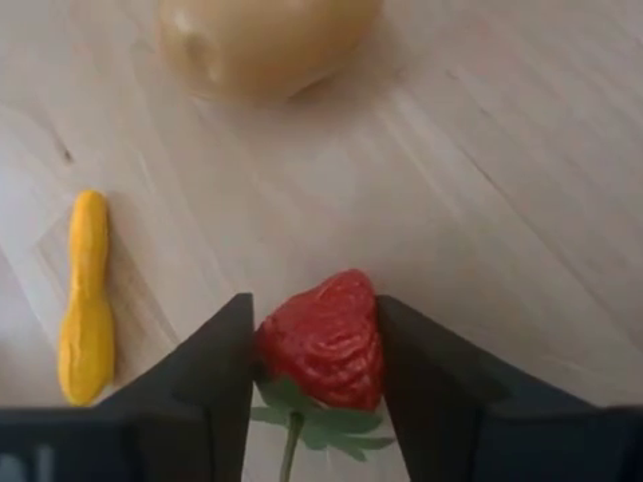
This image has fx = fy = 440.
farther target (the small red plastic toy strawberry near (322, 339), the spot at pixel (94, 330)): The spot at pixel (94, 330)
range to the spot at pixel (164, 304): 12 centimeters
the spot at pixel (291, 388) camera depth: 8 centimeters
